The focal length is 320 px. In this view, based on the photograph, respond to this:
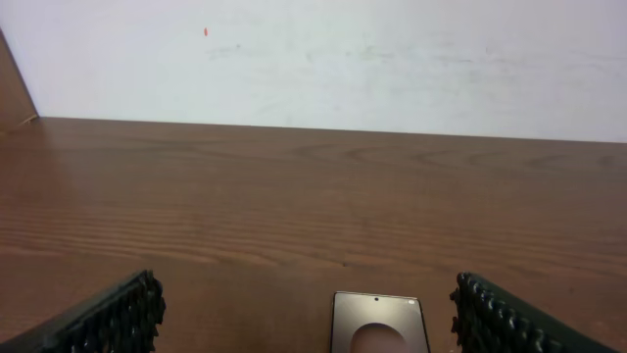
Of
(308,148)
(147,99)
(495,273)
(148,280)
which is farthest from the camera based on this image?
(147,99)

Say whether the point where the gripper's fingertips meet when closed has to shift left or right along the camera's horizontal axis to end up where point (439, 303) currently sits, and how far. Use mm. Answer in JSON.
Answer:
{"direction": "right", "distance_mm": 113}

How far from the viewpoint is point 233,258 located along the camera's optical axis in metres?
0.323

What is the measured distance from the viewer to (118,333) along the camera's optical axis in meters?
0.073

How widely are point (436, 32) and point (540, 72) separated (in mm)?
207

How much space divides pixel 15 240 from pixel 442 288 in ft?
1.435

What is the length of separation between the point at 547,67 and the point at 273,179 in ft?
1.694

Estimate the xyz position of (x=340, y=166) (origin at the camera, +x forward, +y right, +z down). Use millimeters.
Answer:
(492, 37, -17)

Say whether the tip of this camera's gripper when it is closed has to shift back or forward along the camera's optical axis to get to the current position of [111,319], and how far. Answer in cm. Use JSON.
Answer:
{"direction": "back", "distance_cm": 2.5}

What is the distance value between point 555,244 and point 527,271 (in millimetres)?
69

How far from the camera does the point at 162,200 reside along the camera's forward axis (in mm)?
399

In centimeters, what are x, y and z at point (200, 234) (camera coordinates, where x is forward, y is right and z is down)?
(35.0, -12.8, 6.4)

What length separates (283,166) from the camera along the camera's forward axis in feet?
1.590

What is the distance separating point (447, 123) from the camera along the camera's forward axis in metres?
0.605

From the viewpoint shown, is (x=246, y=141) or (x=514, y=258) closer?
(x=514, y=258)

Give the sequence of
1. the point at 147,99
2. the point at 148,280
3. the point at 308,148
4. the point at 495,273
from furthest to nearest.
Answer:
1. the point at 147,99
2. the point at 308,148
3. the point at 495,273
4. the point at 148,280

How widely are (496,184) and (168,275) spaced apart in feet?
1.460

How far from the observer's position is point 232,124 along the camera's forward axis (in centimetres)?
60.8

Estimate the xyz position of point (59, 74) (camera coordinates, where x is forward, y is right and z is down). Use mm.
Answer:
(558, -455, -183)

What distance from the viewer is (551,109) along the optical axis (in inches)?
23.32

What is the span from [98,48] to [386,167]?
1.721 ft

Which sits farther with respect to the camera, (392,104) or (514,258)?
(392,104)

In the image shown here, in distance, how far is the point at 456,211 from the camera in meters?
0.406

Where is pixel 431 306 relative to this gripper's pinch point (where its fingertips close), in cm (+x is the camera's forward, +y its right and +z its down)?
(18.9, 10.5, 8.2)

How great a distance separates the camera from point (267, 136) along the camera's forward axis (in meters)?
0.573

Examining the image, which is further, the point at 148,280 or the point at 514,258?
the point at 514,258

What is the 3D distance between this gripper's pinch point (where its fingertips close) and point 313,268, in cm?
22.9
